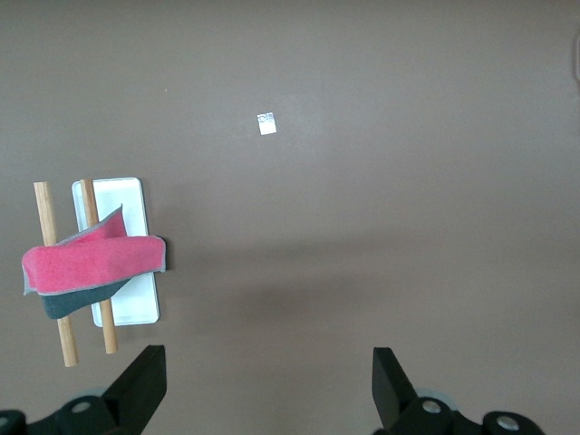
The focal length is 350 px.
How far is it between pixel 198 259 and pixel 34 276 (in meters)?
0.218

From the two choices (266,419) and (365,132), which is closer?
(365,132)

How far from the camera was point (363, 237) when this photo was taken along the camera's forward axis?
22.41 inches

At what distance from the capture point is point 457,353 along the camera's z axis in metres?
0.599

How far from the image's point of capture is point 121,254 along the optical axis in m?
0.478

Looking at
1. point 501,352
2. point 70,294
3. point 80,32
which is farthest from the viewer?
point 501,352

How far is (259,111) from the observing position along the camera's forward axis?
1.771 feet

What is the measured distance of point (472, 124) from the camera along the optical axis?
545mm

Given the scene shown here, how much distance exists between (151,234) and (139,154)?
0.419 feet

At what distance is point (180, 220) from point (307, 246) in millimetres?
208

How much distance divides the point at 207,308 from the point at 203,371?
11.3cm

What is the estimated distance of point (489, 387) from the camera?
609 mm

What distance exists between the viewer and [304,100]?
1.765 feet

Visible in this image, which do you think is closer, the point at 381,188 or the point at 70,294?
the point at 70,294

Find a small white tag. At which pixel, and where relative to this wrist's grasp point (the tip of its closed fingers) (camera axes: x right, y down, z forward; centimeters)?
(266, 124), offset (-3.0, -21.2, 37.9)

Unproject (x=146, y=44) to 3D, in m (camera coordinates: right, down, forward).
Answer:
(-0.221, -0.266, 0.525)

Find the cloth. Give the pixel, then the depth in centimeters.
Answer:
[91,268], 45.1 centimeters

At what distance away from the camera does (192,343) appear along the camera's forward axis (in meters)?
0.592

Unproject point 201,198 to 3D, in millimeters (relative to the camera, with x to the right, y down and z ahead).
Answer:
(-145, -36, 558)
